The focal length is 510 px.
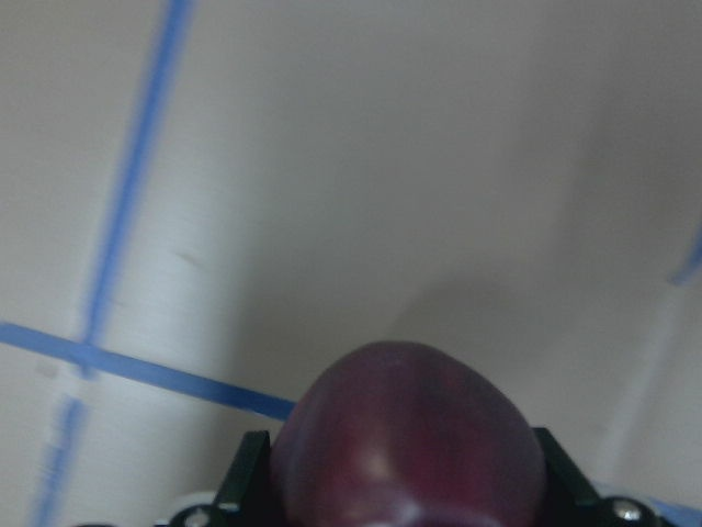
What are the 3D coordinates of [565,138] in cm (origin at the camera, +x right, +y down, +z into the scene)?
(8.8, -5.3, 21.2)

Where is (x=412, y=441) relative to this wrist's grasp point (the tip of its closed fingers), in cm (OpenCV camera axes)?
(0.3, -1.3, -3.1)

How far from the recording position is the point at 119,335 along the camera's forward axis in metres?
0.230

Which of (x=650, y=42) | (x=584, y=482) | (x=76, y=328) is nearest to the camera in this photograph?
(x=584, y=482)

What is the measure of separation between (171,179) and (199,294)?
0.052m

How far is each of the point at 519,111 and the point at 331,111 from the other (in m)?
0.078

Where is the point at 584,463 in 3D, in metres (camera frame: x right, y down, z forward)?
(0.104, 0.090, 0.230)

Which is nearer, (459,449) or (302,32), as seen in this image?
(459,449)

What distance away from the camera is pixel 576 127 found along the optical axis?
0.211 meters

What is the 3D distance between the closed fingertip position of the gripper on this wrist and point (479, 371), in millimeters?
80

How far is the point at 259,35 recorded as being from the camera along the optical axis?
0.691ft

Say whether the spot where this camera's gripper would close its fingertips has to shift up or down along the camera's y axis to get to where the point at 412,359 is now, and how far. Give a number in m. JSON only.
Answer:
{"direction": "up", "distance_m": 0.029}

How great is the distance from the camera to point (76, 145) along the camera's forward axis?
0.220 metres

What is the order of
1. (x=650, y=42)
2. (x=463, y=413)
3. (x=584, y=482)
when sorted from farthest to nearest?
(x=650, y=42)
(x=463, y=413)
(x=584, y=482)

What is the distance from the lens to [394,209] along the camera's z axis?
218 millimetres

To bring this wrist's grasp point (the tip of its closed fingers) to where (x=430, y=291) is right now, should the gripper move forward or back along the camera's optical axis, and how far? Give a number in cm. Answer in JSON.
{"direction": "forward", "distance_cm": 6.2}

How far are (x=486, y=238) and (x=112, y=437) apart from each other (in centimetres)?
19.3

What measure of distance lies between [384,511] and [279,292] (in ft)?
0.397

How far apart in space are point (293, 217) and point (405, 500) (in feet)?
0.430

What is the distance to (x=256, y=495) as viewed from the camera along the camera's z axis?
4.59 inches

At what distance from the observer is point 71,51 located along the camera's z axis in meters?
0.214

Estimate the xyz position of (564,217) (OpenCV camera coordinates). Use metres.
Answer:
(0.089, -0.020, 0.216)

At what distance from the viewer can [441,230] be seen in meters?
0.219

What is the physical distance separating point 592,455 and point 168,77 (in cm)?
24.9

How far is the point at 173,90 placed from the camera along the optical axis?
215mm

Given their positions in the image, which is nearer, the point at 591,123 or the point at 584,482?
the point at 584,482

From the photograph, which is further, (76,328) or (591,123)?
(76,328)
